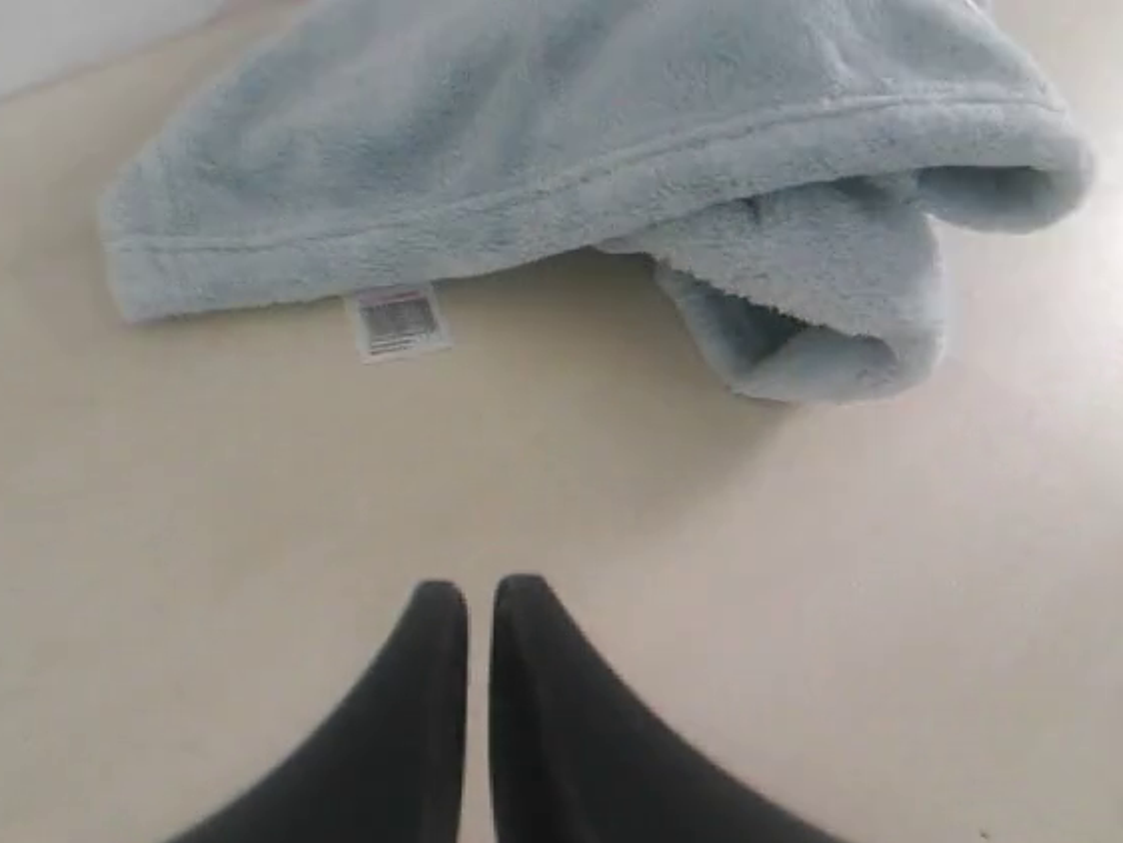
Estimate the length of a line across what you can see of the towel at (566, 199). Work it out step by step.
Real size ~ 27.1 cm
Edges: (104, 199), (1080, 199)
Size in pixels = 1080 - 104 = 976 px
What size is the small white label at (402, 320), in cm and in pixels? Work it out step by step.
Real size ~ 2.7 cm
Edges: (357, 329), (439, 313)
Size in pixels = sqrt((439 - 357)**2 + (329 - 313)**2) = 84 px
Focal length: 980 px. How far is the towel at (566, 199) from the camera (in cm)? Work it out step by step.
Depth = focal length * real size / size in pixels = 980 * 27.1 / 976 = 27.2 cm
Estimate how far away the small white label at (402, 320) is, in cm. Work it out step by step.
Depth = focal length * real size / size in pixels = 980 * 2.7 / 84 = 31.5 cm
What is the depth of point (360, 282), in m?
0.297
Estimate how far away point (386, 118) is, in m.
0.293
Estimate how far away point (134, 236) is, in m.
0.289
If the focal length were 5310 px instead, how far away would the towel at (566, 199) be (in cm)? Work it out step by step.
Depth = focal length * real size / size in pixels = 5310 * 27.1 / 976 = 147.4 cm
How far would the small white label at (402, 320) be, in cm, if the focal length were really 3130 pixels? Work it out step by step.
Depth = focal length * real size / size in pixels = 3130 * 2.7 / 84 = 100.6 cm
